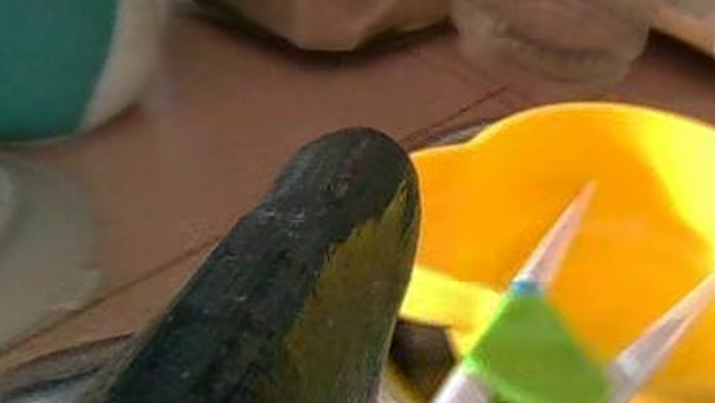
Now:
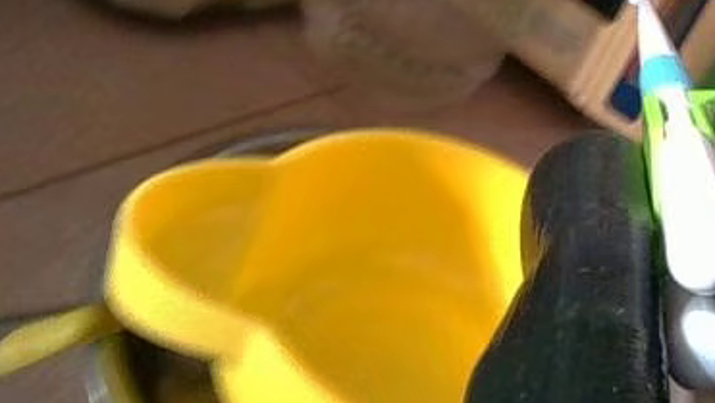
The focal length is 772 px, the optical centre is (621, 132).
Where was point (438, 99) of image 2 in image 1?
[595, 84]
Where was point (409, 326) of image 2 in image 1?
[618, 288]
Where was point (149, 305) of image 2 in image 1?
hidden
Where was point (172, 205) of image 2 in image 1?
hidden
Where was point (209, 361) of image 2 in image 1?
[444, 329]
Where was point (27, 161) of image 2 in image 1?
[257, 192]
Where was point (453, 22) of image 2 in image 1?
[596, 5]
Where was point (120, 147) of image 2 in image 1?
hidden
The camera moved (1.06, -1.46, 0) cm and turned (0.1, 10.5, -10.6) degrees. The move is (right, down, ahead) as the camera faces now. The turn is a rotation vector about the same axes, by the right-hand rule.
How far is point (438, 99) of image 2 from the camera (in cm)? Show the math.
In image 1: (595, 84)
Lens distortion: small
Without the rotation = (595, 84) rotated by (-0.1, -10.5, 10.6) degrees = (461, 67)
Disparity in y = 67 - 99 = -32 px
Pixels from centre = 67 - 132 = -65 px
Depth = (focal length * move down - pixels from centre * move ahead) / disparity = (772 * (-1.46) - (-65) * 0) / (-32) = (-1127.12 - 0) / (-32) = -1127.12 / (-32) = 35.2 cm
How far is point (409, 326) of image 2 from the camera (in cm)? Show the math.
In image 1: (618, 288)
Lens distortion: small
Without the rotation = (618, 288) rotated by (-0.1, -10.5, 10.6) degrees = (446, 276)
Disparity in y = 276 - 326 = -50 px
Pixels from centre = 276 - 132 = 144 px
Depth = (focal length * move down - pixels from centre * move ahead) / disparity = (772 * (-1.46) - 144 * 0) / (-50) = (-1127.12 - 0) / (-50) = -1127.12 / (-50) = 22.5 cm
